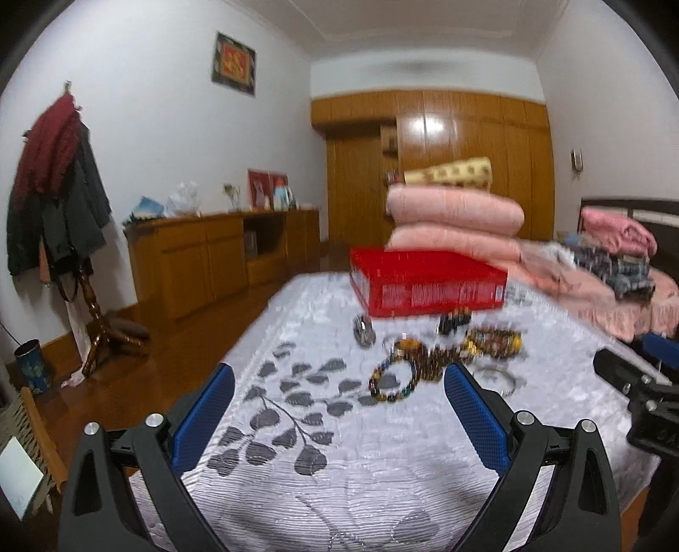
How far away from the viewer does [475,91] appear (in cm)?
247.1

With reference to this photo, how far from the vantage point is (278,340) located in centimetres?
30.9

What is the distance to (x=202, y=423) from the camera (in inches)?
2.87

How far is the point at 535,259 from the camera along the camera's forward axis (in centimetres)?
91.8

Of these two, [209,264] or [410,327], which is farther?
[209,264]

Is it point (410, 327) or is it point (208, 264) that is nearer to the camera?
point (410, 327)

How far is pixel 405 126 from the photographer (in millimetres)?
2987

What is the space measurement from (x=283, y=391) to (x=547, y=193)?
3962 mm

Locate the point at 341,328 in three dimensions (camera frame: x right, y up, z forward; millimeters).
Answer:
(2, -52, 344)

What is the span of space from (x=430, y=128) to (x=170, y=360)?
3727 mm

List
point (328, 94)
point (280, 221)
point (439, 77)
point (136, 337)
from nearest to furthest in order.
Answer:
point (136, 337)
point (280, 221)
point (439, 77)
point (328, 94)

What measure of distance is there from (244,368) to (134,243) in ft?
5.493

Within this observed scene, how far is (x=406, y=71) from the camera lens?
2720 millimetres

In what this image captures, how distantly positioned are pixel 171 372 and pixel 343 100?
3932 millimetres

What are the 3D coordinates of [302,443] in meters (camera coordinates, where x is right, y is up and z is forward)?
(-0.026, -0.109, 0.160)

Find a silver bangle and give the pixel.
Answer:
(501, 378)

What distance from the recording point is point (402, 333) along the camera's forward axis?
32.5 cm

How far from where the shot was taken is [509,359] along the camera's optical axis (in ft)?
0.804
